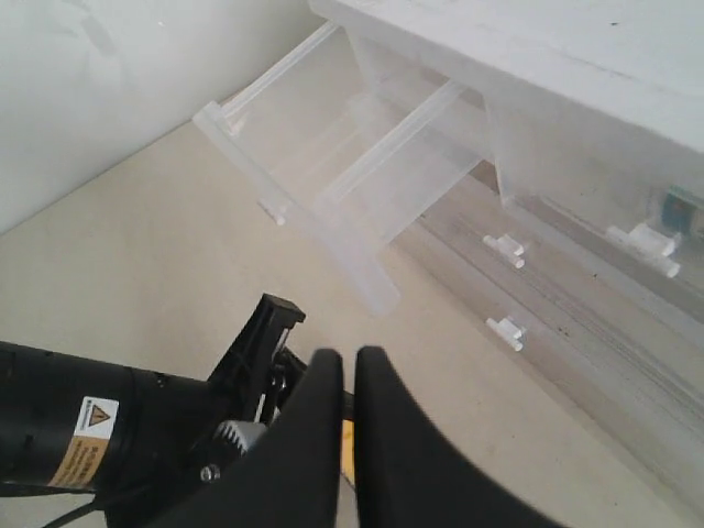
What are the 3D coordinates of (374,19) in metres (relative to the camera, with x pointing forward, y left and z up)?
(0.297, -0.013, 0.122)

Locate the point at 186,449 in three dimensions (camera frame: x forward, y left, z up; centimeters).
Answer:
(23.8, 7.1, -9.0)

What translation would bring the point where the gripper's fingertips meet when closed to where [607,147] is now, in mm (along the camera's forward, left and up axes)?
(71, -91, 65)

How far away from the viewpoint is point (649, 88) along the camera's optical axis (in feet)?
0.608

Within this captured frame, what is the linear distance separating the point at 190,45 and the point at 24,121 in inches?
9.14

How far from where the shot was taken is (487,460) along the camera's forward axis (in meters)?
0.352

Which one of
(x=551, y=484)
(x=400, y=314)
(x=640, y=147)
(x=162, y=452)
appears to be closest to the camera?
(x=640, y=147)

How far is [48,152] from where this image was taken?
0.732m

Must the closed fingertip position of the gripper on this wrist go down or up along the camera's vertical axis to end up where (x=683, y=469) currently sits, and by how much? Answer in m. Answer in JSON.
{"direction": "down", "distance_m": 0.090}

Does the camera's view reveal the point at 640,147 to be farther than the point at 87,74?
No

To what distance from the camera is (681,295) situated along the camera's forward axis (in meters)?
0.218

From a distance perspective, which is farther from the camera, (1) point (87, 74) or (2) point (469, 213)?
(1) point (87, 74)

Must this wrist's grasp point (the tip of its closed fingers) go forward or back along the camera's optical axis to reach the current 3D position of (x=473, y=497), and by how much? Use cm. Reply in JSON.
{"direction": "back", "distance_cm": 5.5}

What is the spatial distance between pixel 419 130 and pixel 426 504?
247mm

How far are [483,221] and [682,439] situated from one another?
15.7 centimetres

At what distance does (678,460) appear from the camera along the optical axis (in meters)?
0.294

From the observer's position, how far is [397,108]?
398 millimetres

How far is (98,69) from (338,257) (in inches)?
22.90

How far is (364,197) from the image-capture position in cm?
28.4

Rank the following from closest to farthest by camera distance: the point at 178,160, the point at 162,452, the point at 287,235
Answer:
the point at 162,452 → the point at 287,235 → the point at 178,160

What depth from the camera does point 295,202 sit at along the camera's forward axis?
280 mm

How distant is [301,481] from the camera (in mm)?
68

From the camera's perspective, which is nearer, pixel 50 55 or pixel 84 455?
pixel 84 455

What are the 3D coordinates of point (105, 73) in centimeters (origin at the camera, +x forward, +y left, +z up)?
(70.8, 31.7, 21.9)

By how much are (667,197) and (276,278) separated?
0.389 m

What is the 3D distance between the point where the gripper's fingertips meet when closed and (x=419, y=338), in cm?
32.1

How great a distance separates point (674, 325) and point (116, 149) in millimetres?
745
